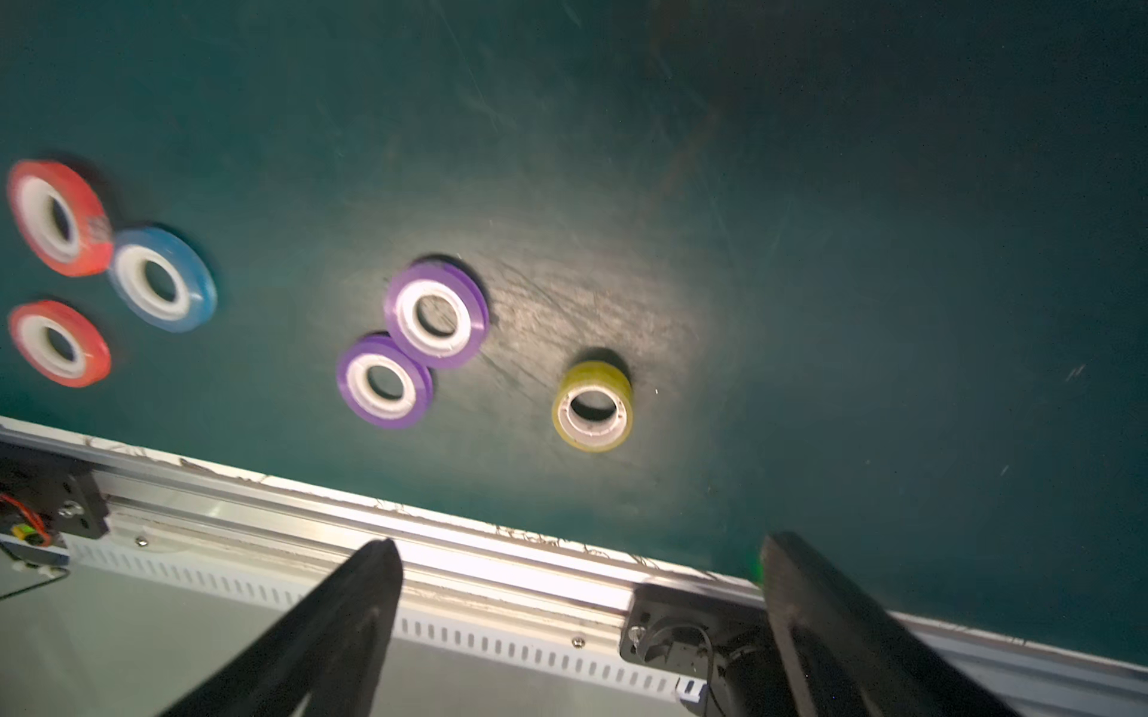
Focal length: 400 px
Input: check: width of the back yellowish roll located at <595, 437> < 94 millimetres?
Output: Yes
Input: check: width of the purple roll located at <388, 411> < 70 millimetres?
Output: Yes
